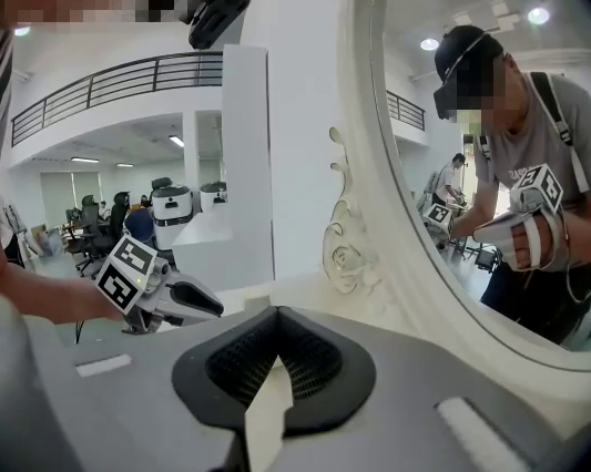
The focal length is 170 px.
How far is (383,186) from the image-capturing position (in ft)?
0.65

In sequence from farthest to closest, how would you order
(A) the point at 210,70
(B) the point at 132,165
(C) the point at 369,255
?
1. (B) the point at 132,165
2. (A) the point at 210,70
3. (C) the point at 369,255

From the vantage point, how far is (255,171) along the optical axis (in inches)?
35.12

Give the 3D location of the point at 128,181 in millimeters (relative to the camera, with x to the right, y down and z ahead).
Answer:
(-5329, -1645, 3682)

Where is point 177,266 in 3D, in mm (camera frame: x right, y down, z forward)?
(-702, 198, 872)

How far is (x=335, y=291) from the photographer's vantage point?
0.34 meters

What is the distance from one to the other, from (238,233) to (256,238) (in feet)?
0.39

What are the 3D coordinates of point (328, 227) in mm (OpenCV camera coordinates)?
(66, -16, 330)

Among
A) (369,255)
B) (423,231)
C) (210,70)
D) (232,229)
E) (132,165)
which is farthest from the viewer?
(132,165)

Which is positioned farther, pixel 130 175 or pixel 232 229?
pixel 130 175

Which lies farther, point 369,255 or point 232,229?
point 232,229

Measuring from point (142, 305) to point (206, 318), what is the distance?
0.316 feet

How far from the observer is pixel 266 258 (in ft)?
3.63

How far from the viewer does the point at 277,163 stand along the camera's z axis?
77.2 centimetres

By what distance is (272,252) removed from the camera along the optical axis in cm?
110.6

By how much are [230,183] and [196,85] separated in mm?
3214

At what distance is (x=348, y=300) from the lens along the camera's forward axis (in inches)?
11.83

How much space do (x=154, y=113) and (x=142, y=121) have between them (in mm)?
372

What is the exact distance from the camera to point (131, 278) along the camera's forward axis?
5.83 inches

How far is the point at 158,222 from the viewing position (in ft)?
6.10

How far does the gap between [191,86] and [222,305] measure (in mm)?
3721

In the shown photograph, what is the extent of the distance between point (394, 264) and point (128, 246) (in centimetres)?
34.9

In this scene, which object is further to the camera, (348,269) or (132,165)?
(132,165)
